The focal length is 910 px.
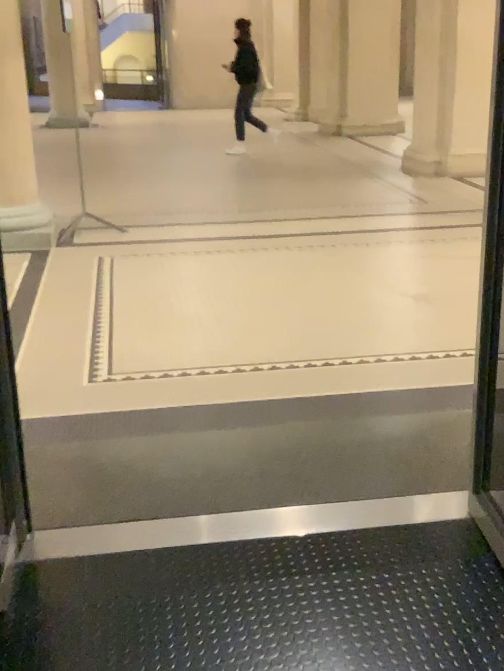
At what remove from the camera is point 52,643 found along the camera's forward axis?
7.27ft

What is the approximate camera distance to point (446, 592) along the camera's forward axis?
7.78 ft

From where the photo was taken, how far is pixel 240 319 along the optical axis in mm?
4596

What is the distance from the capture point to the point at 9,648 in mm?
2209

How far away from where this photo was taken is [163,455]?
3189 millimetres

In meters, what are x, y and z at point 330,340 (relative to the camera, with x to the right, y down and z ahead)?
(0.37, 0.02, 4.28)

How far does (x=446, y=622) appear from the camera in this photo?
226cm

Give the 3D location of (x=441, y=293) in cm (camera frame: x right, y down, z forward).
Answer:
(102, -23, 490)

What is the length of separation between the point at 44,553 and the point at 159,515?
37cm

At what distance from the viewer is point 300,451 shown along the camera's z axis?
10.5 feet

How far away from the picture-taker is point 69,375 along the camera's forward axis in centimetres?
393

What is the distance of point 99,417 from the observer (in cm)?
351

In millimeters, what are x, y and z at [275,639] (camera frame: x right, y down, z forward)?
(56, 735, 2215)
